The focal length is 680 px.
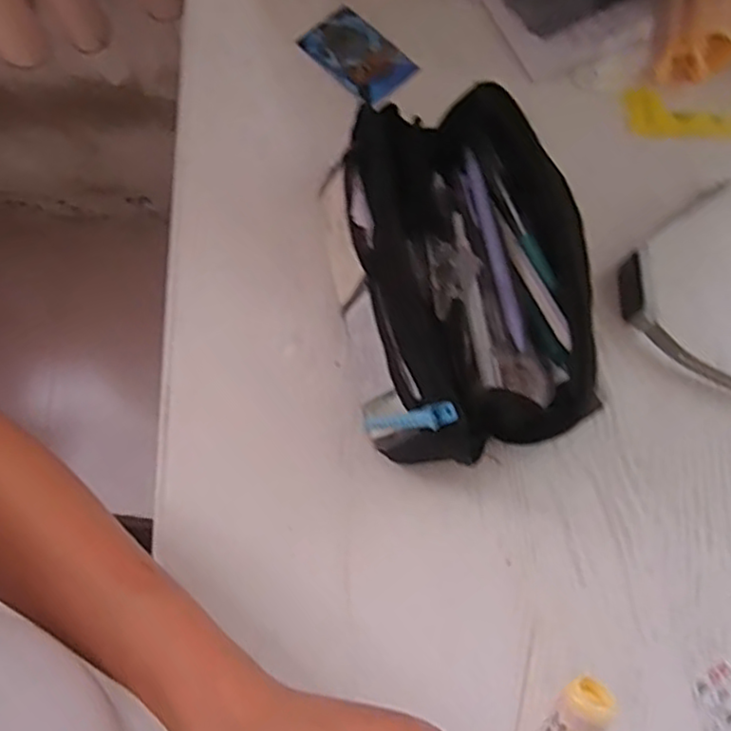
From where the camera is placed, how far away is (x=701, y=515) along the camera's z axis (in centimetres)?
40.2

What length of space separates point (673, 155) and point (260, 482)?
0.367m

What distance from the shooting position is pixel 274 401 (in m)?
0.425

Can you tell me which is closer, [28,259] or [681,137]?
[681,137]

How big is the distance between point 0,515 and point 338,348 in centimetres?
21.1

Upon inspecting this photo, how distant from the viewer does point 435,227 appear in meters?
0.408

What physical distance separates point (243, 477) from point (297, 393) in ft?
0.203

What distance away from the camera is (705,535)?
0.398 m

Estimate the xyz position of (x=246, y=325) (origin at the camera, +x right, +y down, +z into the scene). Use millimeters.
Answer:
(-77, -26, 439)

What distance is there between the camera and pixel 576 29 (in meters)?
0.526

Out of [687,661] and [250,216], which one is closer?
[687,661]

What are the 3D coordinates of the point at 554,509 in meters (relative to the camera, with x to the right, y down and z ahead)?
(0.112, 0.085, 0.401)

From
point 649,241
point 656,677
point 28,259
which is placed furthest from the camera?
point 28,259

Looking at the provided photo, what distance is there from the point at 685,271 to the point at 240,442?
314 millimetres

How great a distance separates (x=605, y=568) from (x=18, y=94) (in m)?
1.111

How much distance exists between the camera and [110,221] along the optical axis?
139.9 cm

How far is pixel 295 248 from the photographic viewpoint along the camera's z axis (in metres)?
0.457

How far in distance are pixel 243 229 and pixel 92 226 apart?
1.075 metres

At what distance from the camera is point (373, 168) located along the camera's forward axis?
0.399 metres

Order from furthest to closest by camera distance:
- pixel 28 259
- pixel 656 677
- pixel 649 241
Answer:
pixel 28 259 > pixel 649 241 > pixel 656 677

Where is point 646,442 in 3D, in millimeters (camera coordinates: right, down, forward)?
(173, 48, 417)

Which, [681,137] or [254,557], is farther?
[681,137]

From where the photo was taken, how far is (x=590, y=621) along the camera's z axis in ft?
1.246
